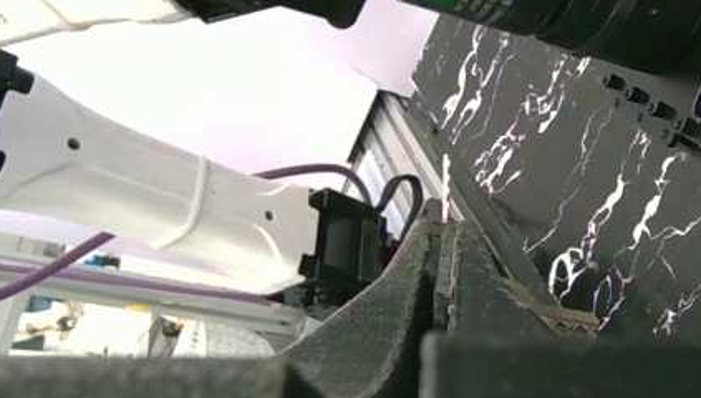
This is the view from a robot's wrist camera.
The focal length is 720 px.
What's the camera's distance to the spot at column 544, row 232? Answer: 480 mm
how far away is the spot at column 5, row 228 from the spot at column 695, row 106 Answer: 742 mm
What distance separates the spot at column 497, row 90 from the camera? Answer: 587 mm
